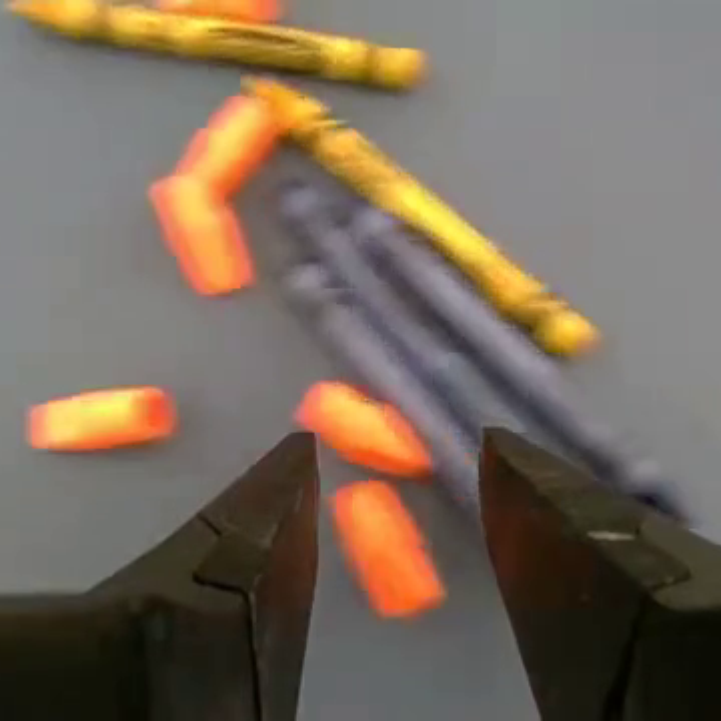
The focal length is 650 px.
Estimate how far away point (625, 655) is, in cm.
6.4
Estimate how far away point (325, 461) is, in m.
0.130
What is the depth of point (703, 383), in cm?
13.7
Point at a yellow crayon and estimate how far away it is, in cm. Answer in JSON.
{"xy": [339, 147], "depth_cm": 13.9}
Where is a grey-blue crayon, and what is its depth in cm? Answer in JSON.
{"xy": [325, 301], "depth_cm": 13.6}
